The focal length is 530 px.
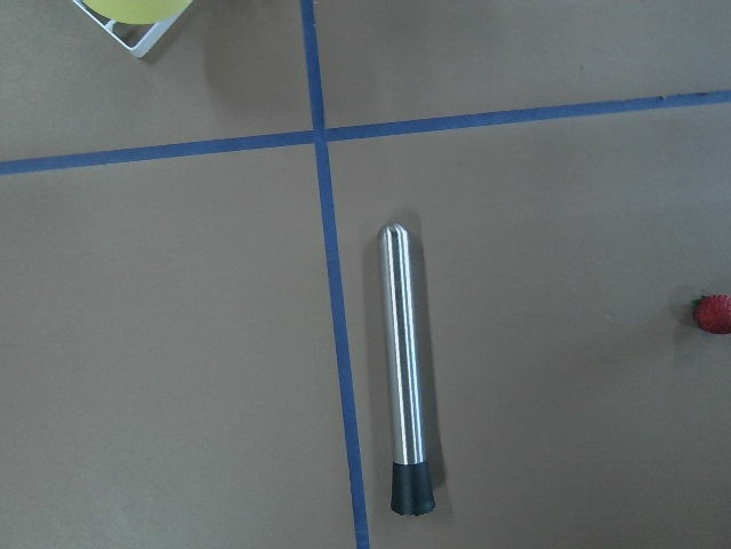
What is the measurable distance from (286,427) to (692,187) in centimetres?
36.2

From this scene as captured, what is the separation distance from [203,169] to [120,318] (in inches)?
5.03

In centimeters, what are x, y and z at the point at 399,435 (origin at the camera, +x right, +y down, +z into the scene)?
(2.4, 11.4, 38.6)

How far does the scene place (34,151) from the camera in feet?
1.30

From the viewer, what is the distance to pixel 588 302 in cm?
40.7

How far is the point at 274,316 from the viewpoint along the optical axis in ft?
1.31

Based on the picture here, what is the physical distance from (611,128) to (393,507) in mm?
328

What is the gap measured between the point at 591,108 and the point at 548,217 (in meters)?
0.09

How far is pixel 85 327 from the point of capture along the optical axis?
0.40 metres

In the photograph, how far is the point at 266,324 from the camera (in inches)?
15.77

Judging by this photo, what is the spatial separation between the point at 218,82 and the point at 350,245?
157 millimetres

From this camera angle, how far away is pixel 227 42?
40.0 centimetres

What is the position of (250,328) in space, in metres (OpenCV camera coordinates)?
(-0.087, 0.038, 0.400)

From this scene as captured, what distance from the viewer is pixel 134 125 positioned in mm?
398

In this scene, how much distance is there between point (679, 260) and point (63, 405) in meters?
0.48

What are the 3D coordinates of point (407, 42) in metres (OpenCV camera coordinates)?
(0.031, -0.178, 0.404)

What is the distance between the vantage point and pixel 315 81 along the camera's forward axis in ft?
1.32

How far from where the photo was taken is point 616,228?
40.8 centimetres
